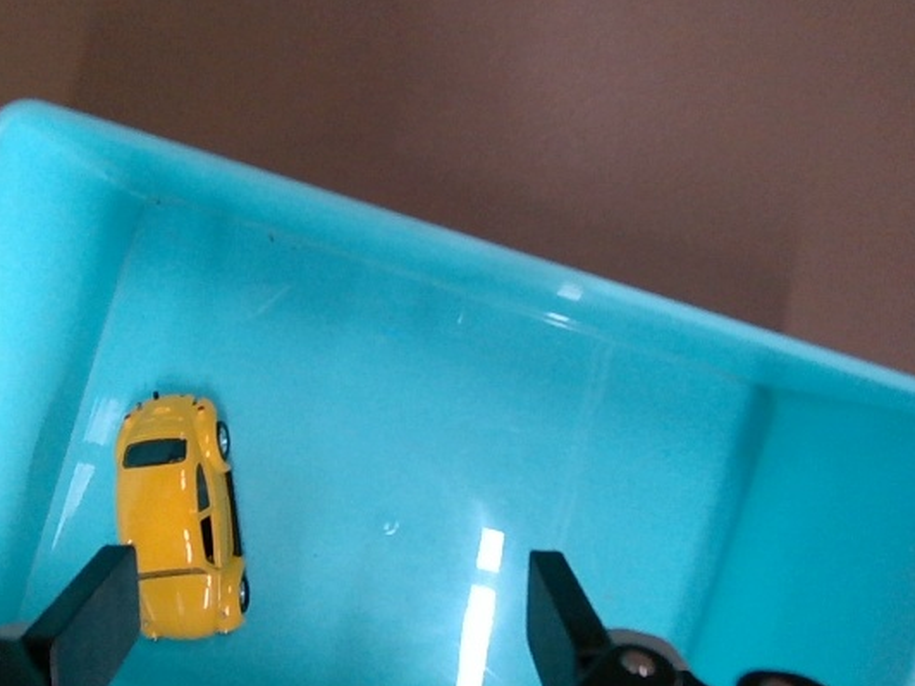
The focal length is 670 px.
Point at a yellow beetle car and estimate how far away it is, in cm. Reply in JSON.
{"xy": [174, 496], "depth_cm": 27.1}
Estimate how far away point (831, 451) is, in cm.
25.5
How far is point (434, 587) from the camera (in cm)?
30.0
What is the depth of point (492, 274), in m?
0.242
